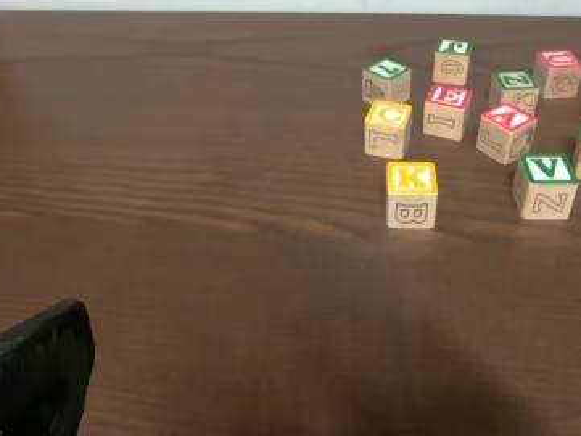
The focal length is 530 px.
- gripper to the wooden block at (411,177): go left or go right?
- Right.
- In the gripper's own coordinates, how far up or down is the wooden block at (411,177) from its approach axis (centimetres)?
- 8.7 centimetres down.
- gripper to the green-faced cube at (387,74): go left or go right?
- Right.
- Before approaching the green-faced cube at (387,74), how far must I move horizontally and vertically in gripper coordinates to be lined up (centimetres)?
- 3.9 centimetres right, 6.3 centimetres down.
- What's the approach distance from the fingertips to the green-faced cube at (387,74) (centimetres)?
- Approximately 33.8 centimetres.
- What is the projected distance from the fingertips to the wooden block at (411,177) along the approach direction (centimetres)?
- Approximately 21.1 centimetres.
